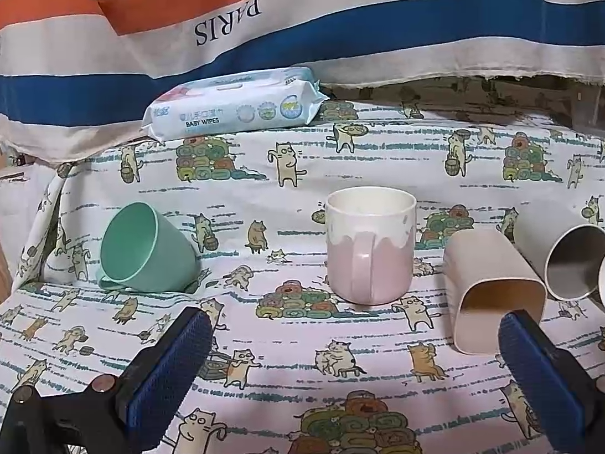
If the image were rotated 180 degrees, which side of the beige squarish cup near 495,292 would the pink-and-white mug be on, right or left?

Right

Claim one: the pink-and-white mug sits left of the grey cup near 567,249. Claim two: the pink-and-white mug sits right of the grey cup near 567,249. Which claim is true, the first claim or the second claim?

The first claim

